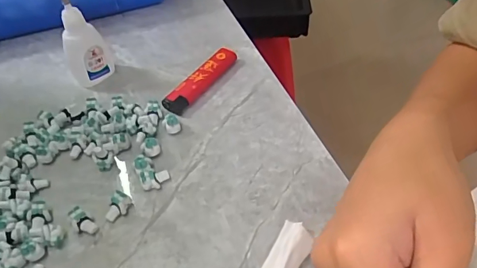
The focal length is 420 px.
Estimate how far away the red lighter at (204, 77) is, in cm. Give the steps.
Edge pixels: (168, 110), (231, 49)
True span ≈ 7.3 cm
Span in the image = √((231 - 168)² + (110 - 49)²) = 88 px
Depth = focal length × true span / span in the image = 420 × 7.3 / 88 = 34.8 cm
